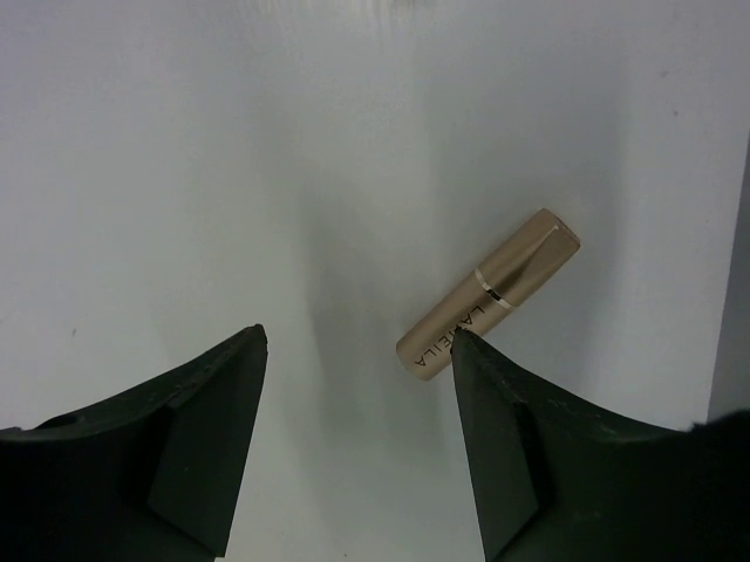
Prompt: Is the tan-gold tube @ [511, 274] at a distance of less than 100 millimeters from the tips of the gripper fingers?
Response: yes

